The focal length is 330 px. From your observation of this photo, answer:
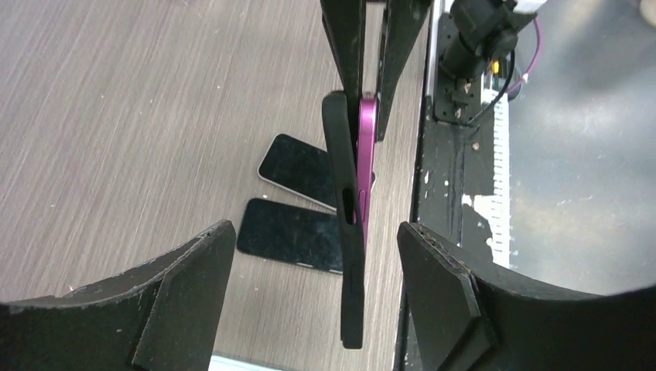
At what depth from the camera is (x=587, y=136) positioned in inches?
19.90

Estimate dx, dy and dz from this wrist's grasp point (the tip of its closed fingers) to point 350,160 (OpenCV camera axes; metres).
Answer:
(0.014, -0.031, 0.008)

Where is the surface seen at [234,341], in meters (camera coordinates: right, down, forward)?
(-0.106, 0.176, 0.378)

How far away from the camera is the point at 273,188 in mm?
436

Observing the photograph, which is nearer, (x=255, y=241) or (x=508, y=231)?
(x=255, y=241)

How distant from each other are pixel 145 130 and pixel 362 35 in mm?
387

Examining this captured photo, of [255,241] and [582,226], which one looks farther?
[582,226]

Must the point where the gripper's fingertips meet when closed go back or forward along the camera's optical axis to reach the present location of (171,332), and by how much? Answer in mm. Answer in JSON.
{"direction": "back", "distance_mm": 65}

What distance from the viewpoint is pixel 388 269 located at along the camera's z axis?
42.0 centimetres

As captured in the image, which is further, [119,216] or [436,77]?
[436,77]

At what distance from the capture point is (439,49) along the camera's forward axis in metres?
0.514

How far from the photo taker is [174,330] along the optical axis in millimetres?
87

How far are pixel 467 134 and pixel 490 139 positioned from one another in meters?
0.034

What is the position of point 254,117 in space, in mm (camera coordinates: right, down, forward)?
(-102, -96, 462)

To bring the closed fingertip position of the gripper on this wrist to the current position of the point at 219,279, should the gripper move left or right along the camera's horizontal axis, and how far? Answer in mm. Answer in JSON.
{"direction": "left", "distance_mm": 37}

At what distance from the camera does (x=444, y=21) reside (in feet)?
1.736

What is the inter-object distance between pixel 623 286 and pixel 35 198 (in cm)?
76.0

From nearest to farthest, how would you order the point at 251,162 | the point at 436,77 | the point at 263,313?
the point at 263,313
the point at 251,162
the point at 436,77

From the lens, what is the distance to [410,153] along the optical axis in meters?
0.470

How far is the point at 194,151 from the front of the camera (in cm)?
43.9

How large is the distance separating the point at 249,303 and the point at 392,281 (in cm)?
17.6

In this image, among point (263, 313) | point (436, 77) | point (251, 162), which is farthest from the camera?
point (436, 77)

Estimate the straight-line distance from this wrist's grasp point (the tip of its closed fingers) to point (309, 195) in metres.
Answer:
0.281

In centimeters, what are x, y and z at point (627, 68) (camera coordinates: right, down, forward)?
(50.1, -19.7, 55.3)

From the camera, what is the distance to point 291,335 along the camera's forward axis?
386 mm

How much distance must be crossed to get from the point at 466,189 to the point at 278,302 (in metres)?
0.290

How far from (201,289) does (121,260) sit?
35.4cm
